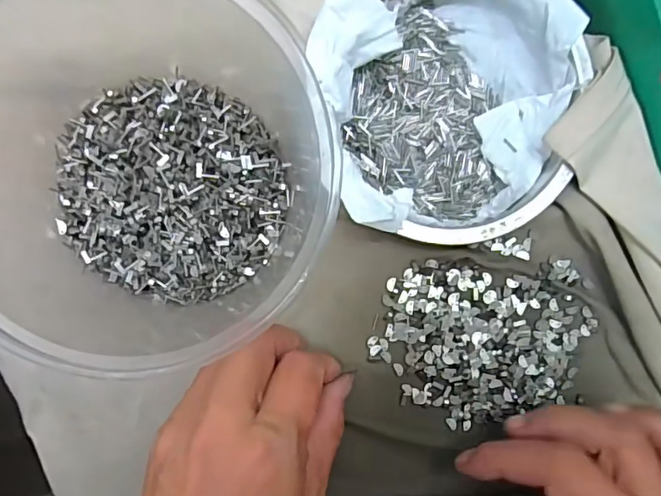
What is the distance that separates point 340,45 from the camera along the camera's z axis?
23.1cm

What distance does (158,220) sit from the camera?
0.23m

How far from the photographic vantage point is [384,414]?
0.799ft

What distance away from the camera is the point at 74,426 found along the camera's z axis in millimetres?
246

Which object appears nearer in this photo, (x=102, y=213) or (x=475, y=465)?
(x=475, y=465)

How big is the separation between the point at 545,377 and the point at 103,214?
218 millimetres

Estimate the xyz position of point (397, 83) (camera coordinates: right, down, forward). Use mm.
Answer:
(32, -77, 256)

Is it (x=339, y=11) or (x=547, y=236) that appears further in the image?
(x=547, y=236)

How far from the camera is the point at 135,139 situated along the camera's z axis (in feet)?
0.78

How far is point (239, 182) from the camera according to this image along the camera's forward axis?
0.24 meters

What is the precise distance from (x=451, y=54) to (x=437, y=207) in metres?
0.07

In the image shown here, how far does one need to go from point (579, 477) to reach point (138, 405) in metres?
0.19

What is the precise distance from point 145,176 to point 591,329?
0.22m

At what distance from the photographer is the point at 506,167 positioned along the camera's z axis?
0.813 ft

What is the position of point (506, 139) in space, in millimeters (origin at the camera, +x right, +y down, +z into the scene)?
(84, -51, 252)

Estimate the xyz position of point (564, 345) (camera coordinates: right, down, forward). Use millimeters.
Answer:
(114, 48, 247)

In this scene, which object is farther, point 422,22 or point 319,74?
point 422,22

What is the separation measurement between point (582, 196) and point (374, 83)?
0.11 m

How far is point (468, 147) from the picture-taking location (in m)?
0.26

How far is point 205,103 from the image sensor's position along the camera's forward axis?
0.24m

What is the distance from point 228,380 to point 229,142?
0.11 metres
